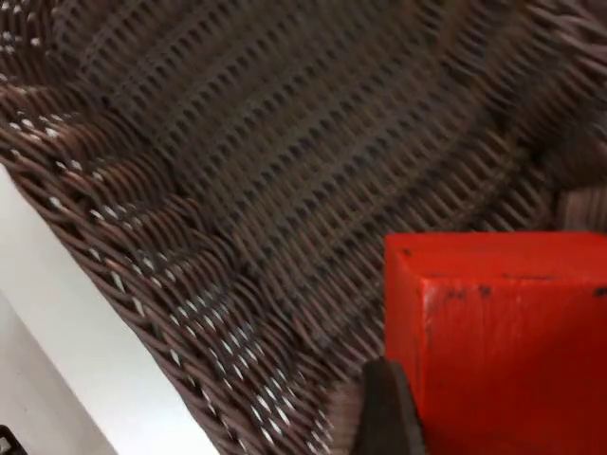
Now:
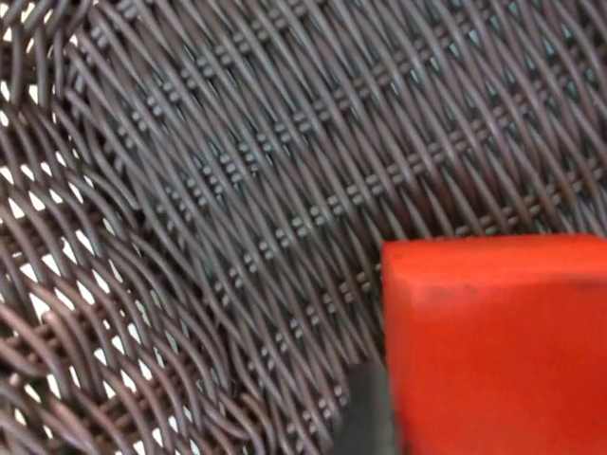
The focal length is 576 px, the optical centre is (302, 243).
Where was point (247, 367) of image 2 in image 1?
[183, 179]
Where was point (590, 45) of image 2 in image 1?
out of view
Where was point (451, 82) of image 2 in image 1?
out of view
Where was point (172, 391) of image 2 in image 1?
[136, 182]
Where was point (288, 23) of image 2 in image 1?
out of view
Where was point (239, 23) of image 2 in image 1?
out of view
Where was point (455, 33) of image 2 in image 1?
out of view
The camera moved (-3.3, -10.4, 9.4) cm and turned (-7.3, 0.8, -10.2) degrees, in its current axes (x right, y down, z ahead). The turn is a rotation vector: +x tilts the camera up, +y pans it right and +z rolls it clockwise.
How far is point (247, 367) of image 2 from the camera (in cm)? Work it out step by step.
Match in image 1: (183, 179)
Lens distortion: small
With the camera's turn undone = (183, 179) rotated by (7.3, -0.8, 10.2) degrees = (192, 82)
Shift in y = 82 - 367 = -285 px
Pixels from centre = 82 - 243 = -161 px
Depth = (focal length · move down - pixels from centre · move ahead) / shift = (576 · (-10.4) - (-161) · 9.4) / (-285) = (-5990.4 - (-1513.4)) / (-285) = -4477 / (-285) = 15.7 cm
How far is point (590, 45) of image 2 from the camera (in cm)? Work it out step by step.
Match in image 1: out of view, so can't triangulate
Depth ≈ 13.5 cm
